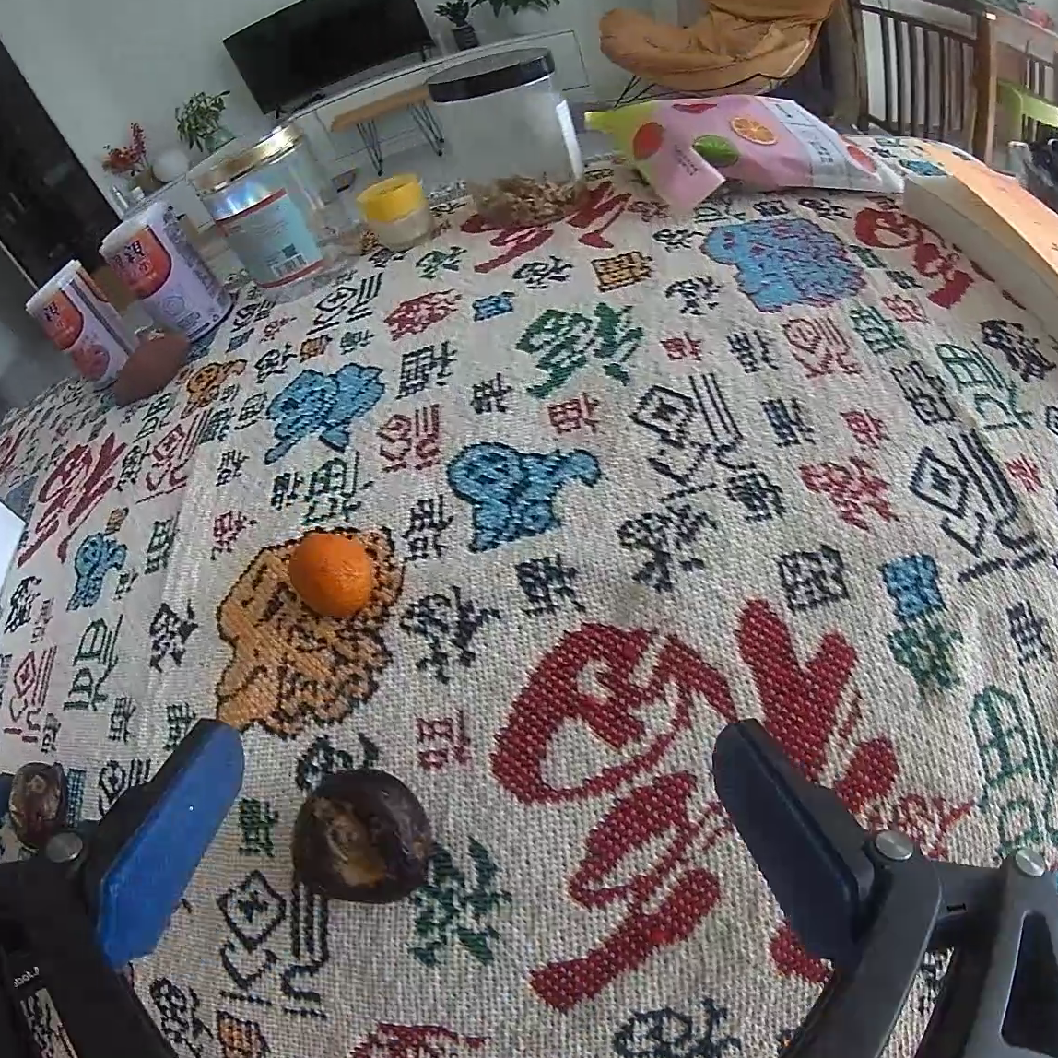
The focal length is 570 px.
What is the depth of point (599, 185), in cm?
34.1
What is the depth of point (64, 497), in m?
0.356
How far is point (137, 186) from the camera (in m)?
2.069
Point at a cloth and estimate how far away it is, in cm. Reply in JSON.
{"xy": [760, 457], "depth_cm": 19.2}
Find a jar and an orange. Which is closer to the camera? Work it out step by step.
Jar: pixel (499, 108), depth ≈ 26.4 cm
Orange: pixel (330, 570), depth ≈ 19.4 cm
Compare the depths: 19.4 < 26.4
Closer to the camera: orange
